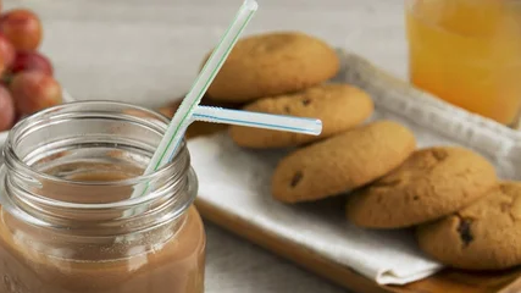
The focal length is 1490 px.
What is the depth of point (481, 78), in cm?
80.9
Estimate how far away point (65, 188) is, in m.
0.518
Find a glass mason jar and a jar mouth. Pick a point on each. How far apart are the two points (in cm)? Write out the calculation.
Glass mason jar: at (95, 285), depth ≈ 52.8 cm
Jar mouth: at (93, 169), depth ≈ 56.9 cm
Gap across the image ≈ 4.3 cm
Depth gap = 56.9 − 52.8 = 4.1 cm
Total distance = √(gap across the image² + depth gap²) = √(4.3² + 4.1²) = 5.9 cm
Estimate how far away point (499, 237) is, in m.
0.664
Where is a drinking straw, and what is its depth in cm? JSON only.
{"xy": [258, 120], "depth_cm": 51.4}
